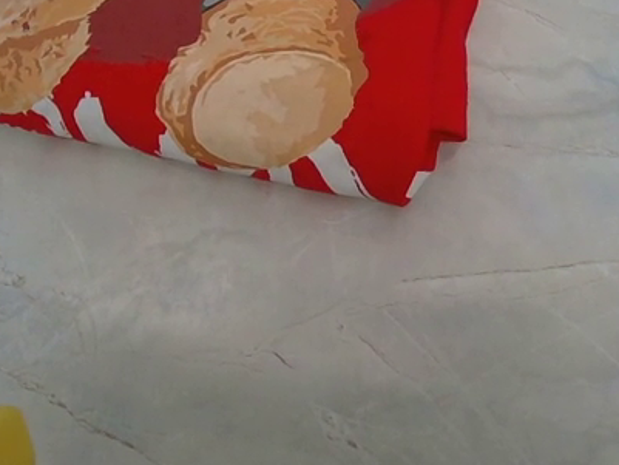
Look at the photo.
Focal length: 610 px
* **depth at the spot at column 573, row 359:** 15.5 centimeters.
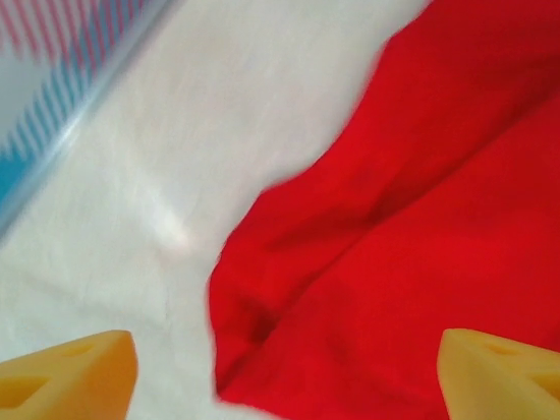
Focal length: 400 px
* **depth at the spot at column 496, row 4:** 16.2 centimeters.
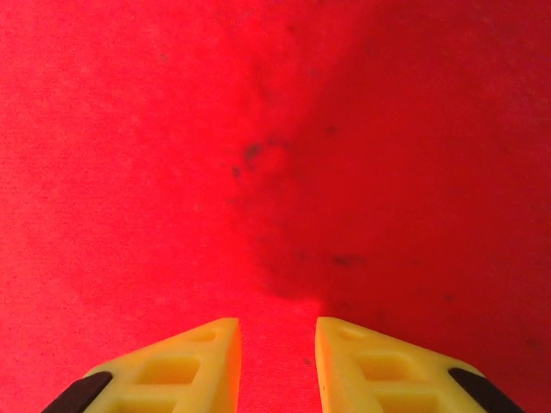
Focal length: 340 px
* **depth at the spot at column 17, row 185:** 12.4 centimeters.
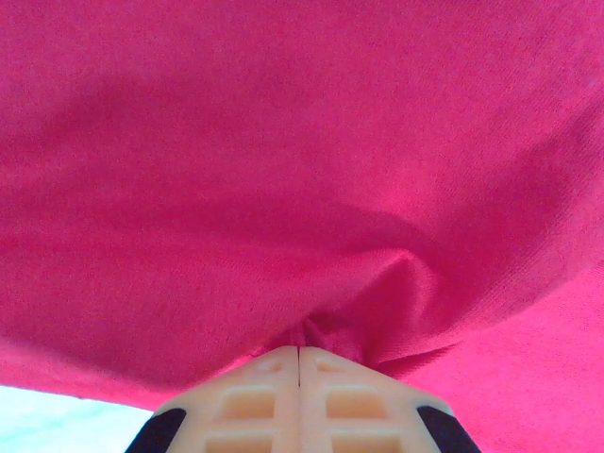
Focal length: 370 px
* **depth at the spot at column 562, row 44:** 8.0 centimeters.
